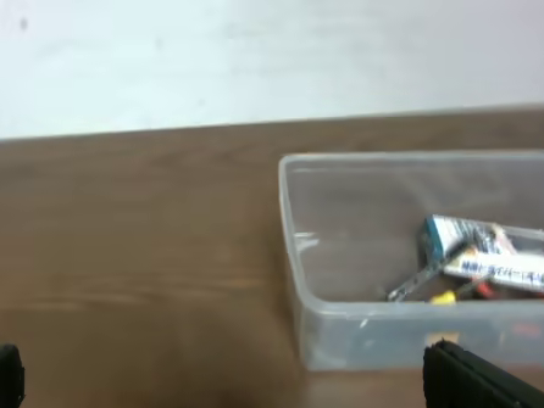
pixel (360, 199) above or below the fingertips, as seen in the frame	above
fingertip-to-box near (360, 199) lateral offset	right by 14 cm
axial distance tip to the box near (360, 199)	32 cm
